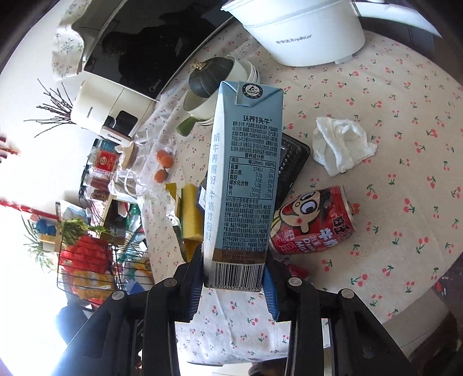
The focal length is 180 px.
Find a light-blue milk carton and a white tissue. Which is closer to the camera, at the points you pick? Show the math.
Light-blue milk carton: pixel (248, 118), depth ≈ 8.1 cm
White tissue: pixel (340, 145), depth ≈ 15.7 cm
Depths: 8.1 < 15.7
Answer: light-blue milk carton
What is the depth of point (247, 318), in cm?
21.5
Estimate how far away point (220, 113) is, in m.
0.081
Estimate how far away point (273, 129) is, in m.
0.083
